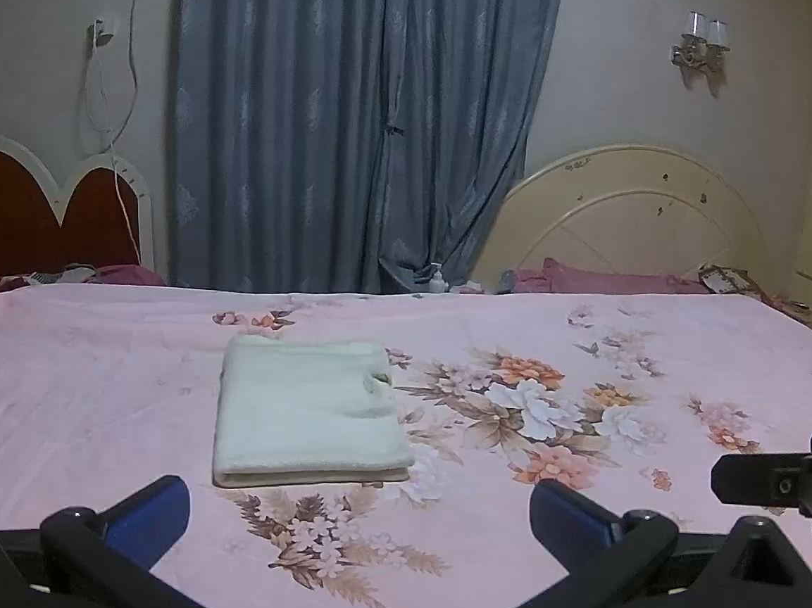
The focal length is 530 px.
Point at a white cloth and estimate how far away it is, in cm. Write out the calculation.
Location: (302, 412)
Edges: (218, 410), (395, 410)
Size in the image = 395 - 218 = 177 px
Real size: about 18.5 cm
Distance = focal length * real size / size in the image = 530 * 18.5 / 177 = 55.4 cm
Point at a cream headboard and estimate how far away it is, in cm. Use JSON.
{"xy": [627, 208], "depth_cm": 201.1}
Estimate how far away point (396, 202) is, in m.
1.916
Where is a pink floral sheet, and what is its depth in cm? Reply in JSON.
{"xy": [48, 399], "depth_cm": 54.1}
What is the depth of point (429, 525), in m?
0.421
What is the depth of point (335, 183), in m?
1.847
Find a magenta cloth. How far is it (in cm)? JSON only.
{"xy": [556, 278], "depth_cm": 201.1}
